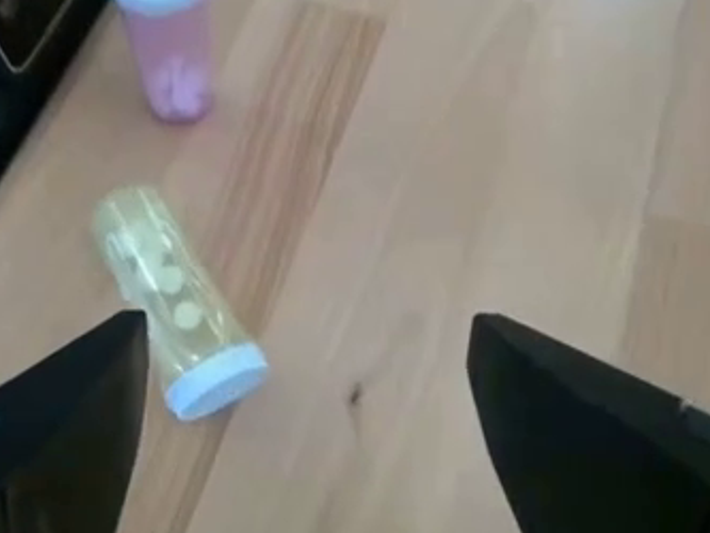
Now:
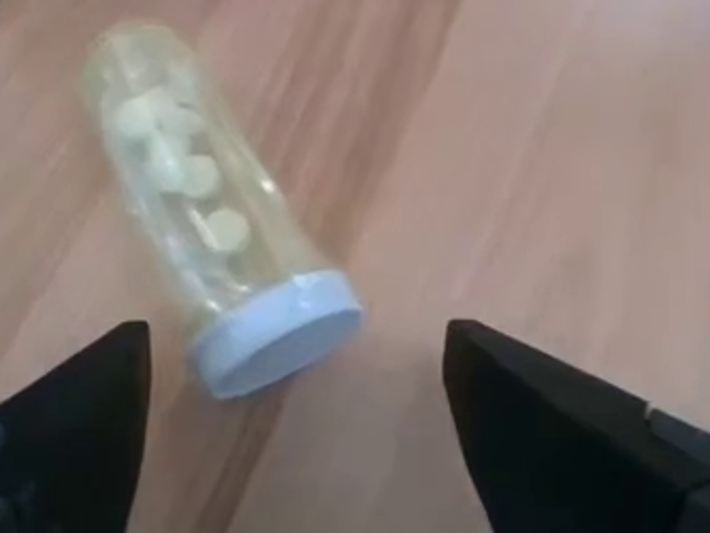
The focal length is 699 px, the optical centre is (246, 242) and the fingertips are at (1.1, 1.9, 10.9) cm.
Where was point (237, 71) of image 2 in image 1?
[191, 202]
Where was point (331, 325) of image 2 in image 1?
[250, 376]
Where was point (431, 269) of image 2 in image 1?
[315, 337]
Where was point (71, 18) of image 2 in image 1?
[79, 168]
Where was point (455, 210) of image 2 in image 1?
[330, 296]
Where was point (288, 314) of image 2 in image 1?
[224, 371]
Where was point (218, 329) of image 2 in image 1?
[181, 381]
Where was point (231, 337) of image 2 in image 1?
[189, 386]
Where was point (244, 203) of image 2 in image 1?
[198, 297]
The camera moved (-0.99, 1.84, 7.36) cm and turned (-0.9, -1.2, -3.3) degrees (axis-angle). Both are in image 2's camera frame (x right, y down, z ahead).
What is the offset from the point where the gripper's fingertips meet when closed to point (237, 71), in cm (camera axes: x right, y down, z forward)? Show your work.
In image 1: (191, 202)
Lens distortion: small
With the camera's turn undone = (191, 202) rotated by (0.9, 1.2, 3.3) degrees = (208, 188)
Shift in y = 188 − 71 = 117 px
Pixels from centre = 188 − 242 = -54 px
Depth = (focal length × move down − pixels from centre × move ahead) ÷ shift = (699 × 1.84 − (-54) × 7.36) ÷ 117 = (1286.16 − (-397.44)) ÷ 117 = 1683.6 ÷ 117 = 14.4 cm
Right of the camera = (x − centre x) × depth ÷ focal length = (237 − 246) × 14.4 ÷ 699 = -0.2 cm
Down from the camera = (y − centre y) × depth ÷ focal length = (71 − 242) × 14.4 ÷ 699 = -3.5 cm
From the fingertips = (right, down, depth) − fingertips = (-0.2, -3.5, 14.4) − (1.1, 1.9, 10.9) = (-1.3, -5.4, 3.5) cm
Between the fingers? no
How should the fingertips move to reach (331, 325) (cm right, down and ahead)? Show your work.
In image 1: (250, 376)
Lens distortion: small
With the camera's turn undone = (250, 376) rotated by (0.9, 1.2, 3.3) degrees = (257, 365)
Shift in x = 257 − 331 = -74 px
Pixels from centre = 257 − 246 = 11 px
Depth = (focal length × move right − pixels from centre × move ahead) ÷ shift = (699 × (-0.99) − 11 × 7.36) ÷ (-74) = (-692.01 − 80.96) ÷ (-74) = -772.97 ÷ (-74) = 10.4 cm
Right of the camera = (x − centre x) × depth ÷ focal length = (331 − 246) × 10.4 ÷ 699 = 1.3 cm
Down from the camera = (y − centre y) × depth ÷ focal length = (325 − 242) × 10.4 ÷ 699 = 1.2 cm
From the fingertips = (right, down, depth) − fingertips = (1.3, 1.2, 10.4) − (1.1, 1.9, 10.9) = (0.2, -0.7, -0.5) cm
Between the fingers? yes
